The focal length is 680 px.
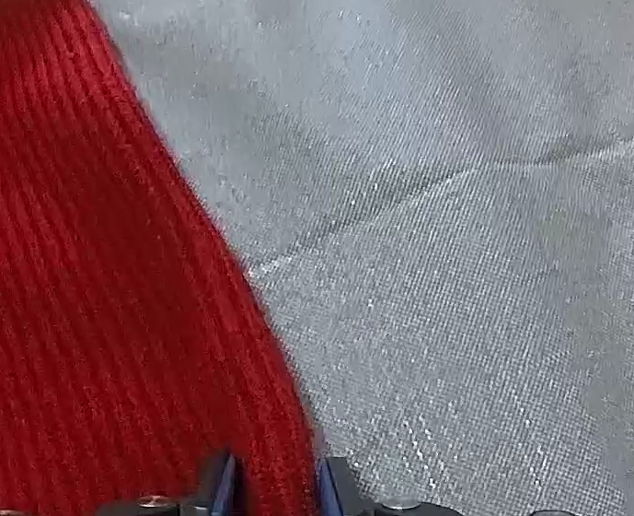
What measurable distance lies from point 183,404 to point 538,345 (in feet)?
0.317

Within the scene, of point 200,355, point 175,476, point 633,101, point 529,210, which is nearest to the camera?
point 175,476

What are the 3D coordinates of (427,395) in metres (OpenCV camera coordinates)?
(0.029, 0.035, 0.175)

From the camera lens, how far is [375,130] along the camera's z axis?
0.223 metres

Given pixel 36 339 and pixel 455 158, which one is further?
pixel 455 158

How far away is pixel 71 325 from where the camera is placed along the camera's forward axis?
179 millimetres

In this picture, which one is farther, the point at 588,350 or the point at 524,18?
the point at 524,18

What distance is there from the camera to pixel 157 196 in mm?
193

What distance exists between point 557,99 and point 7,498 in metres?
0.215

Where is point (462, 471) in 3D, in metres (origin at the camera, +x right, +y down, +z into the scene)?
(0.037, 0.053, 0.164)

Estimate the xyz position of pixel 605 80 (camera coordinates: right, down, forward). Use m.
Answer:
(0.107, -0.067, 0.235)

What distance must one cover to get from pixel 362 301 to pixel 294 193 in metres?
0.042

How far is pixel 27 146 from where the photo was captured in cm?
21.0

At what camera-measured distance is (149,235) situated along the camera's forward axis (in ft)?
0.618

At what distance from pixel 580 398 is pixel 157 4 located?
0.216 m

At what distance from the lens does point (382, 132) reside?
22.2 centimetres

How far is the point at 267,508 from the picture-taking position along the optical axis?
132 mm

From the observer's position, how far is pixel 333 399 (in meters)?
0.175

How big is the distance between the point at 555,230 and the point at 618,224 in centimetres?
2.3

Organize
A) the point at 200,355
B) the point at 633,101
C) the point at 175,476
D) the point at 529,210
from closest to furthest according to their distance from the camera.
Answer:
1. the point at 175,476
2. the point at 200,355
3. the point at 529,210
4. the point at 633,101

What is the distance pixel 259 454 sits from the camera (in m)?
0.139

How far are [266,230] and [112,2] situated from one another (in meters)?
0.138
